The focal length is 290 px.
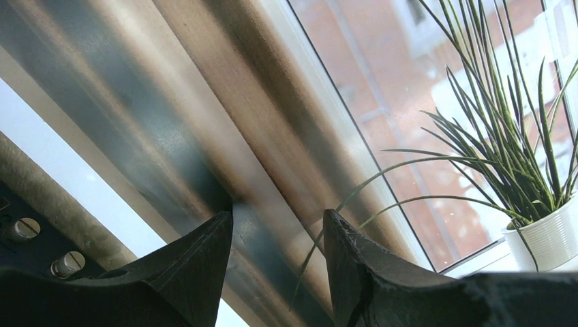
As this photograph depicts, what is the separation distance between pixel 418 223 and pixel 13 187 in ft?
0.68

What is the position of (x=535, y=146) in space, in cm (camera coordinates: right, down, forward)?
(13.1, -1.1, 15.6)

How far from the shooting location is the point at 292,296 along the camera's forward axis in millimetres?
174

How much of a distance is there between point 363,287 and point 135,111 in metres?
0.12

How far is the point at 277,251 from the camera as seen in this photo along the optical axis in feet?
0.53

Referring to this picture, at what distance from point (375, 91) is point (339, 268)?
0.08 meters

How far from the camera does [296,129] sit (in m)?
0.14

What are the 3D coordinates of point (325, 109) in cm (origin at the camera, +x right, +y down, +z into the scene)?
(1.5, -2.7, 13.7)

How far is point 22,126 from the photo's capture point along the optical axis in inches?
4.90

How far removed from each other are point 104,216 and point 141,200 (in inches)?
0.80

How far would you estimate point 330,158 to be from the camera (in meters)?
0.15

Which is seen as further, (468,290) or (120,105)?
(120,105)

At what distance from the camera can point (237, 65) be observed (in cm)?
12.6

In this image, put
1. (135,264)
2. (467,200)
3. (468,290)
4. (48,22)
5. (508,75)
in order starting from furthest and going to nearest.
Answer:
1. (467,200)
2. (508,75)
3. (48,22)
4. (135,264)
5. (468,290)

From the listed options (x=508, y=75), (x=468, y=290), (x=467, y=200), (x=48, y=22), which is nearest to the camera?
(x=468, y=290)

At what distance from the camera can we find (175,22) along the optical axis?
118 mm

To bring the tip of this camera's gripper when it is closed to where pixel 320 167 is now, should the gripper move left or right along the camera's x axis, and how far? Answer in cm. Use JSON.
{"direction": "right", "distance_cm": 2.1}

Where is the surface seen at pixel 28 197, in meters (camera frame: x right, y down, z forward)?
(-0.128, 0.015, 0.140)

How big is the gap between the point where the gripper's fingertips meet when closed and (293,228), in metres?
0.01

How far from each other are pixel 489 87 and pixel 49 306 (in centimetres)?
17.4

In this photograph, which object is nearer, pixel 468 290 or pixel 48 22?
pixel 468 290

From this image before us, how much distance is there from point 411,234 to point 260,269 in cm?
8.9

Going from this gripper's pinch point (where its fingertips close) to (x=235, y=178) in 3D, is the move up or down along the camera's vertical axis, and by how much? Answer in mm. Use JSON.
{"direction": "up", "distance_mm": 19}

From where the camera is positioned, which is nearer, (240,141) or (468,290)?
(468,290)

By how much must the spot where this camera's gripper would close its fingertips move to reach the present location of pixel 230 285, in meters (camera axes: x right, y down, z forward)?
(-0.028, 0.042, 0.018)

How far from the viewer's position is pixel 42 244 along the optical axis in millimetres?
135

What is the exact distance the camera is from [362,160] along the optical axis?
5.84 inches
